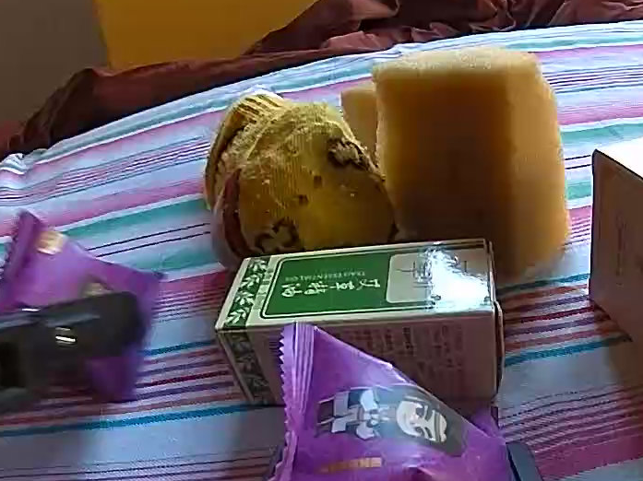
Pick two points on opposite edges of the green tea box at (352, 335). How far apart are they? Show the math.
Real size ≈ 7.1 cm
Edge pixels: (220, 344), (503, 326)
Apparent size = √((503 − 220)² + (344 − 326)²) = 284 px
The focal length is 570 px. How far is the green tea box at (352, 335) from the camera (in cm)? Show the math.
Depth = focal length × real size / apparent size = 570 × 7.1 / 284 = 14.2 cm
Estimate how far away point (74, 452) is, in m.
0.15
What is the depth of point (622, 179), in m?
0.13
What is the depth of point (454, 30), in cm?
52.2
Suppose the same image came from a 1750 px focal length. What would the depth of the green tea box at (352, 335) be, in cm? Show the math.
Depth = focal length × real size / apparent size = 1750 × 7.1 / 284 = 43.8 cm
